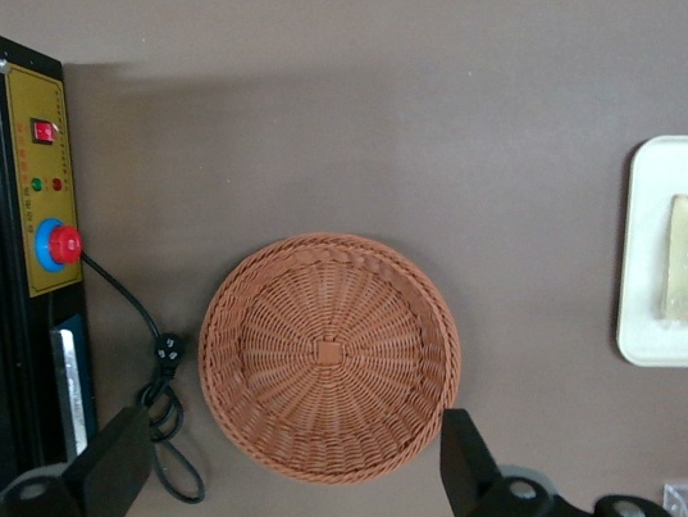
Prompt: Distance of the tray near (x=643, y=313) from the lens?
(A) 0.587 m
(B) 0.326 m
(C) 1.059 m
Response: A

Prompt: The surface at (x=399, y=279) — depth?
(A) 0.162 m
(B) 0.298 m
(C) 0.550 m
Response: C

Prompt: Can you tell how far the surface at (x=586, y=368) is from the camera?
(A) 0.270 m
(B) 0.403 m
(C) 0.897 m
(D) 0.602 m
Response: D

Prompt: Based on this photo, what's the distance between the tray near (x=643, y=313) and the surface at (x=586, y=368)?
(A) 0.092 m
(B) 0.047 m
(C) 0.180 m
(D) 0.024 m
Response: A

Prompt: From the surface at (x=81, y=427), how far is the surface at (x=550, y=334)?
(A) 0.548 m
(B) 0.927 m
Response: A

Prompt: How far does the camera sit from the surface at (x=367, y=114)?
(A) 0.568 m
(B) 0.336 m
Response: A

